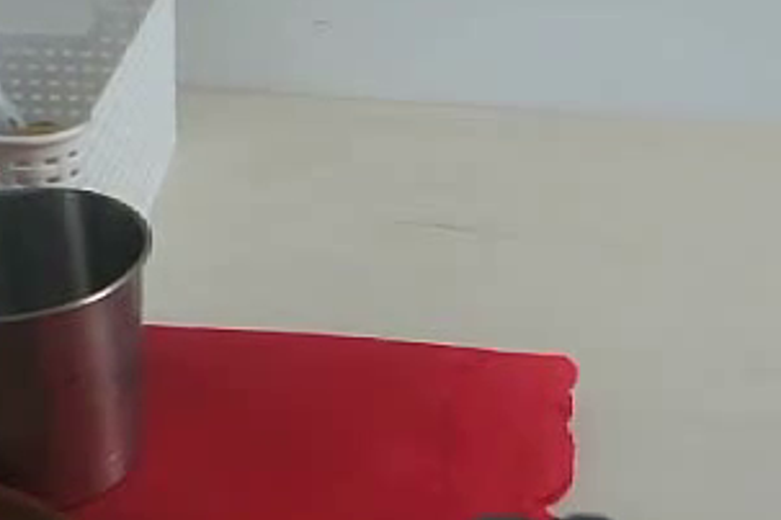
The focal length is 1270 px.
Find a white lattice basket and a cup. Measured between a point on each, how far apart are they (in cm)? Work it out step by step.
White lattice basket: pixel (70, 24), depth ≈ 62.4 cm
Cup: pixel (14, 287), depth ≈ 40.9 cm
Gap in the image plane ≈ 13.7 cm
Depth gap = 62.4 - 40.9 = 21.5 cm
Distance = √(gap in the image plane² + depth gap²) = √(13.7² + 21.5²) = 25.5 cm
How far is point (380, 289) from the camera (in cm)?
53.0
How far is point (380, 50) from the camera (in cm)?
68.3
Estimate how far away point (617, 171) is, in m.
0.635
